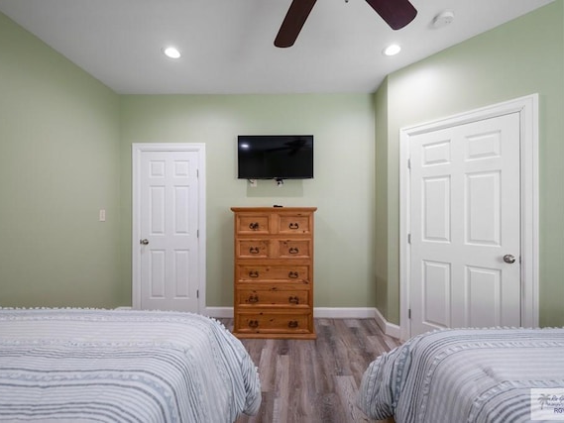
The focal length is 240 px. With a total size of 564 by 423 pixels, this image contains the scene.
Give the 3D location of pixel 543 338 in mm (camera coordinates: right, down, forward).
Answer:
(1131, 547, 1013)

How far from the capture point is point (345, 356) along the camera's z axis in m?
2.13

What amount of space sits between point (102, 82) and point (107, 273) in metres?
2.16

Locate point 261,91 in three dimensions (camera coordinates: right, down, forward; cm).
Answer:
(-24, -142, 288)

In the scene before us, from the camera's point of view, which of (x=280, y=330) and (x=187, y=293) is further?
(x=187, y=293)

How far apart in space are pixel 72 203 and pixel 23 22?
4.74 feet

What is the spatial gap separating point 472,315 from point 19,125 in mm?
3932

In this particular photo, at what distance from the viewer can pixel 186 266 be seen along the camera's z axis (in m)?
2.98

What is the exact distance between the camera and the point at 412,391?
1.04 m

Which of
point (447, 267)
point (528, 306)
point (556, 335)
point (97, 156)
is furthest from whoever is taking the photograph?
point (97, 156)

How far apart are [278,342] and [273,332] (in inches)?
4.7

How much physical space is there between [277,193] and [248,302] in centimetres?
126

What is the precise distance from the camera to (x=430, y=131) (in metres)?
2.21

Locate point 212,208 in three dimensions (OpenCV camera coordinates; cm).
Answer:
(-83, -4, 297)

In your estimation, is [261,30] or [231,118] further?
[231,118]

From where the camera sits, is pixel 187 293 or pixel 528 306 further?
pixel 187 293

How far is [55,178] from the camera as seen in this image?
7.24 ft

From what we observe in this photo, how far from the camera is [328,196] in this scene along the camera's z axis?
2898mm

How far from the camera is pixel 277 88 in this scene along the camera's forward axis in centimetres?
281

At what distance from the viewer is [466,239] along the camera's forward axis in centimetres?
202

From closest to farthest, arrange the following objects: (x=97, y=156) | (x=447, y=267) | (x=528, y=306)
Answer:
(x=528, y=306) → (x=447, y=267) → (x=97, y=156)

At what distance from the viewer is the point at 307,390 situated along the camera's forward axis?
1.73m

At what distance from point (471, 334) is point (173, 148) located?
317 centimetres
